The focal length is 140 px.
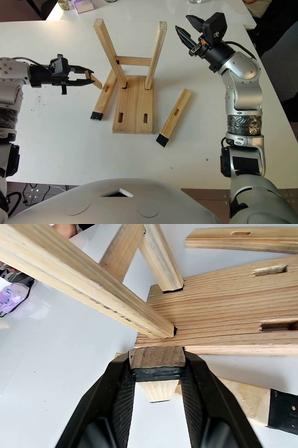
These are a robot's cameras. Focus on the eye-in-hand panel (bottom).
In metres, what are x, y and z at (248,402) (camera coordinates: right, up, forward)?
(0.093, -0.056, 0.139)

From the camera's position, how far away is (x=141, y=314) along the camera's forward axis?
0.458 ft

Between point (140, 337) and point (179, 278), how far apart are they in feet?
0.36

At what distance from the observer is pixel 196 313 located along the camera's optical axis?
0.20 metres

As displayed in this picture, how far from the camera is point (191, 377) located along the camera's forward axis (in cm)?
6.9

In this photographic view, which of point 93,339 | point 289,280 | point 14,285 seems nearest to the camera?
point 289,280

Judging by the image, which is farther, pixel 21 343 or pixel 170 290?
pixel 21 343

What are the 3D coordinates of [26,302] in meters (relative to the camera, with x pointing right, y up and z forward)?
(-0.533, 0.180, 0.590)

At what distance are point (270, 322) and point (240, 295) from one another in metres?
0.05

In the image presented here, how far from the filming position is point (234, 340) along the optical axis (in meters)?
0.16

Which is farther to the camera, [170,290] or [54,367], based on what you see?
[54,367]

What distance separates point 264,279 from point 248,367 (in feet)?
0.38

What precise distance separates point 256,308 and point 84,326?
332mm

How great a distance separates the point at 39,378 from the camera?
317mm

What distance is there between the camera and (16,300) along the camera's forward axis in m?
0.59

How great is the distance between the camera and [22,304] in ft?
1.97

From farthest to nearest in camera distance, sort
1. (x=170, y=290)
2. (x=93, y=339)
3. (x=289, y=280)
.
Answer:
(x=93, y=339) > (x=170, y=290) > (x=289, y=280)

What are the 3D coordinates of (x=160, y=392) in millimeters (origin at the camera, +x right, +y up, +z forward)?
(5, -38, 112)

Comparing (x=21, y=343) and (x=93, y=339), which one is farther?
(x=21, y=343)

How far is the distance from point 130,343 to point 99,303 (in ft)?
0.45

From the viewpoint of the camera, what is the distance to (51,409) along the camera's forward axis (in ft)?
0.86

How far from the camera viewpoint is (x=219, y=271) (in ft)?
0.71

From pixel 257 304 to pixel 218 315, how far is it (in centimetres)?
4.4
